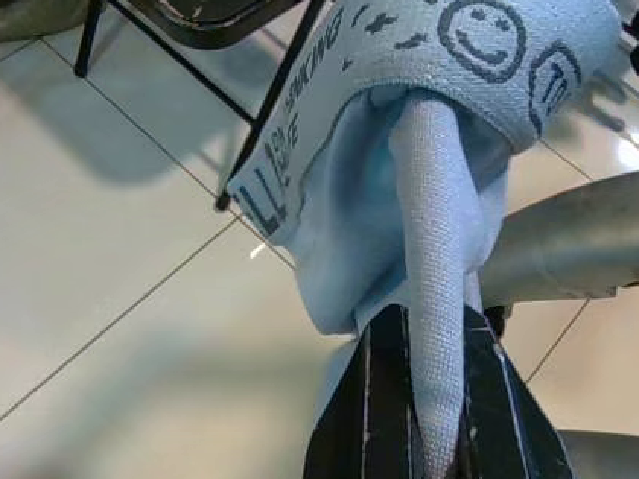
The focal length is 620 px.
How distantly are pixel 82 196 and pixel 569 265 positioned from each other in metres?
0.841

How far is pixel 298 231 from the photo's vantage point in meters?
0.161

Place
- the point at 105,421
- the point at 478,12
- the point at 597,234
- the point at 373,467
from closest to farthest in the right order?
1. the point at 373,467
2. the point at 478,12
3. the point at 597,234
4. the point at 105,421

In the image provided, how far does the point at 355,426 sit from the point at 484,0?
7.3 centimetres

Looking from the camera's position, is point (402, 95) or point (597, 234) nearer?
point (402, 95)

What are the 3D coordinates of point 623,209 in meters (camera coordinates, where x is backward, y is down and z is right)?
(-0.486, -0.025, 0.247)

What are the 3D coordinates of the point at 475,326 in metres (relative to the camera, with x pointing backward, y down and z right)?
(-0.086, 0.012, 0.022)

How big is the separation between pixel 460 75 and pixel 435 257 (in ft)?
0.113

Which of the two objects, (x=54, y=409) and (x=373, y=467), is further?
(x=54, y=409)

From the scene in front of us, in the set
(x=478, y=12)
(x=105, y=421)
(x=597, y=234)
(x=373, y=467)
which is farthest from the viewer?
(x=105, y=421)

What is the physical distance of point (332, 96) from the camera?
120mm

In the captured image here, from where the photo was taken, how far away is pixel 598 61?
0.123 meters

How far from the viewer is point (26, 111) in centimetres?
114.5

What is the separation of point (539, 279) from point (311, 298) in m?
0.461

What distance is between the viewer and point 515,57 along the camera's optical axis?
101 millimetres

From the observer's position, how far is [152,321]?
1.006 m

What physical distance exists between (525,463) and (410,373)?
0.018 meters

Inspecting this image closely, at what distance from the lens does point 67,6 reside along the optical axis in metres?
1.175

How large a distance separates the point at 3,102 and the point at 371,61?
1207 millimetres

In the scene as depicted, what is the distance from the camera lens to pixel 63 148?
1.124 metres

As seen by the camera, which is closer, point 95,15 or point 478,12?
point 478,12

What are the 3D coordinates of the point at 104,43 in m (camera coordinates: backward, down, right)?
(-1.223, -0.378, -0.413)

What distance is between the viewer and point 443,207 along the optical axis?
86mm
